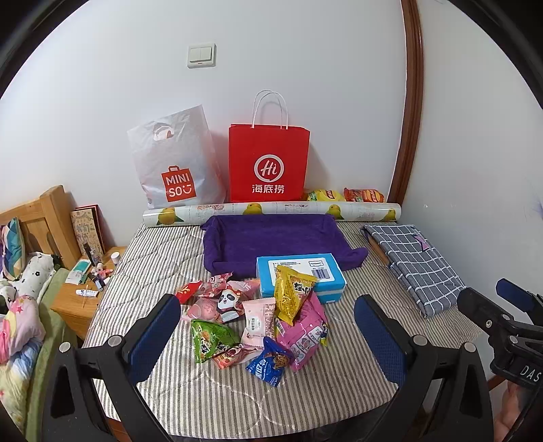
How far back from the lens is the spot at x=220, y=385, in cm? 24
Please estimate how far the spot at x=381, y=83 lies from the green packet at x=210, y=338. Answer in cm. 93
Of the small blue packet at x=270, y=363 and the white Miniso bag at x=176, y=163, which is a longer way from the camera? white Miniso bag
The folded checked cloth at x=416, y=265 vs the panda packet at x=225, y=301: is the first one nearer the camera? no
What distance separates the fruit-print roll at x=271, y=210 from the camera, in cm? 59
